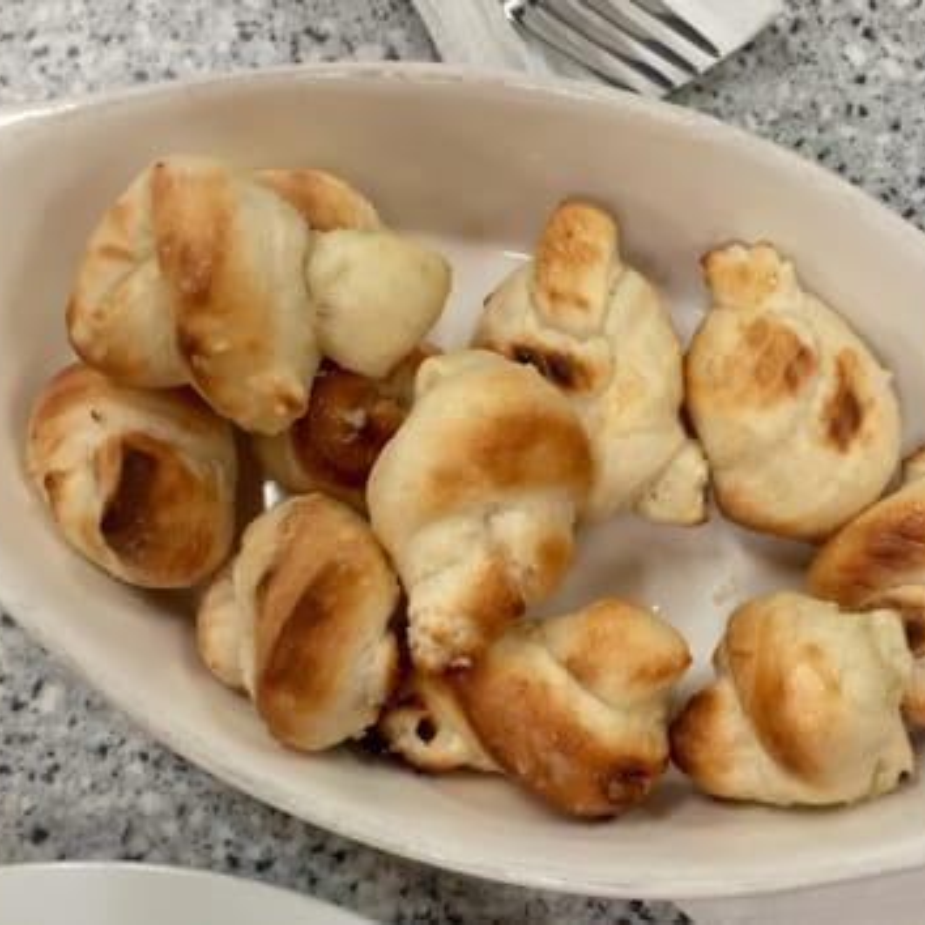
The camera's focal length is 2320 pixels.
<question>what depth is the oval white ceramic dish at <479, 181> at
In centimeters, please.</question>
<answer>Close to 44.2 cm.</answer>
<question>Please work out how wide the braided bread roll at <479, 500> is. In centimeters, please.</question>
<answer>It measures about 3.7 cm.</answer>
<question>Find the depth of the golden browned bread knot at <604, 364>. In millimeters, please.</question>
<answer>Around 422 mm.</answer>
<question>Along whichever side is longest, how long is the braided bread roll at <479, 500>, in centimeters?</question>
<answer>About 5.4 cm, I think.</answer>
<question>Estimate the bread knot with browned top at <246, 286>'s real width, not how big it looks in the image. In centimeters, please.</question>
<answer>About 4.4 cm across.</answer>
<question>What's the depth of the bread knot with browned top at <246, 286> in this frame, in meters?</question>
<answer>0.398 m from the camera.</answer>
